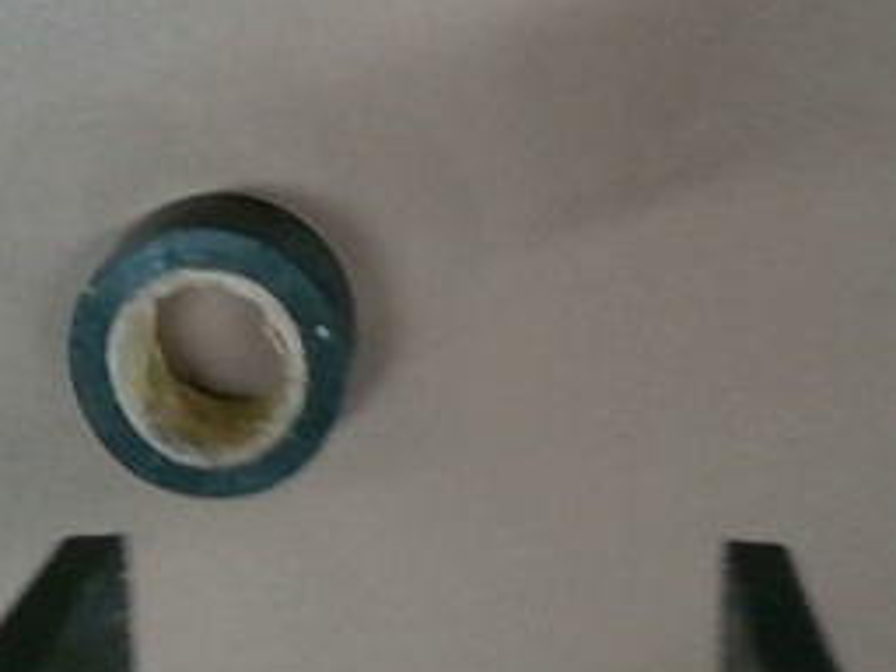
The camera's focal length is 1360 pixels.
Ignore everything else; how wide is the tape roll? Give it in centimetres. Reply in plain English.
A grasp on the tape roll requires a jaw opening of about 4.9 cm.

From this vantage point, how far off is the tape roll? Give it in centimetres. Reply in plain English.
Looking through the camera, the tape roll is about 24.8 cm away.

